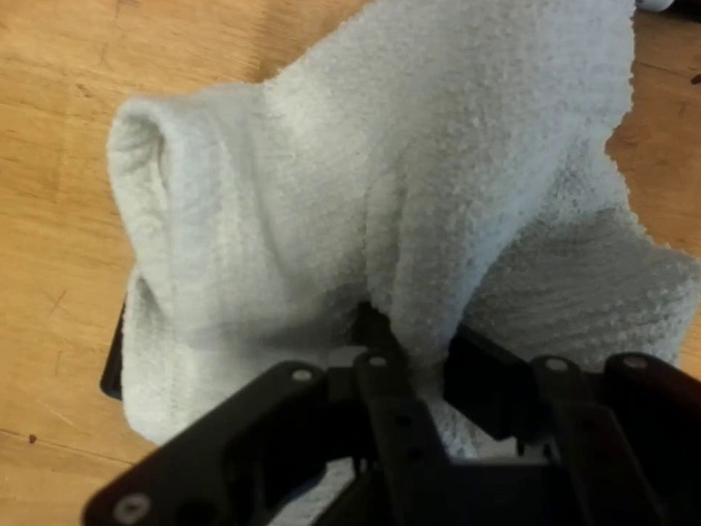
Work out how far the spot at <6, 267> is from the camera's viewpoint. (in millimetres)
In camera coordinates, the spot at <6, 267> has a depth of 296 millimetres.
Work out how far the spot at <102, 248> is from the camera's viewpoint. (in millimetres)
In camera coordinates, the spot at <102, 248> has a depth of 296 millimetres.
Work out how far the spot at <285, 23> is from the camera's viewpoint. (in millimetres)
In camera coordinates, the spot at <285, 23> has a depth of 275 millimetres.
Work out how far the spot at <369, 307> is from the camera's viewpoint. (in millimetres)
In camera coordinates, the spot at <369, 307> has a depth of 167 millimetres.
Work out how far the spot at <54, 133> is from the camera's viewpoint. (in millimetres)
In camera coordinates, the spot at <54, 133> has a depth of 281 millimetres.
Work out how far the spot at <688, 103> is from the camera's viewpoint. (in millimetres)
In camera coordinates, the spot at <688, 103> has a depth of 294 millimetres.
